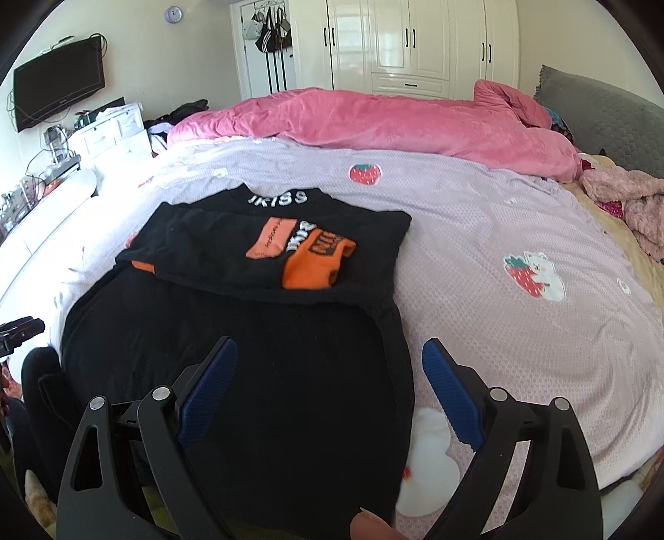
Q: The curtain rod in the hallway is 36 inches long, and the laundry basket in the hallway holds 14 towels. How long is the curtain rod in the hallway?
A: The curtain rod in the hallway is 36 inches long.
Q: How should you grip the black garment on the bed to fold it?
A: Pinch an edge gently and lift slowly.
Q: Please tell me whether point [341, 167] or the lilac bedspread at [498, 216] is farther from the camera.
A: Point [341, 167] is more distant.
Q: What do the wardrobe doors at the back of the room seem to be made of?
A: They look like painted wood or a similar board with a white finish.
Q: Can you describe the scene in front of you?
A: You are in a bedroom, facing a bed with a pale, strawberry-patterned cover and a dark garment spread out on it. A bright pink blanket lies across the far side of the bed, with white wardrobes behind it. A television hangs on the wall to the left, above some white furniture.
